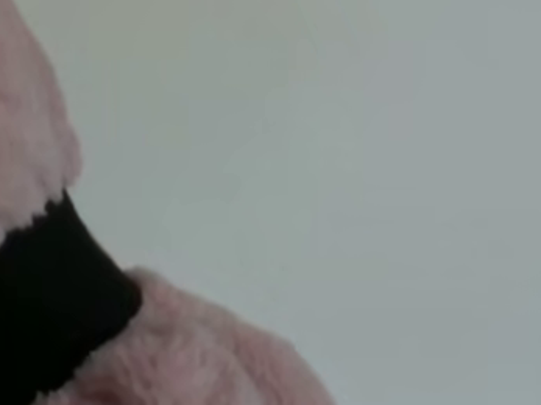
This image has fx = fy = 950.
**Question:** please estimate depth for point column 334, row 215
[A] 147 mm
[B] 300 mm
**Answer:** B

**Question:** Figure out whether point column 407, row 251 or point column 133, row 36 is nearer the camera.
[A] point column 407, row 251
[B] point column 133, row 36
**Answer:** B

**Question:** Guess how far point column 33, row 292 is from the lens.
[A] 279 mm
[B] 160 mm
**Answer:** B

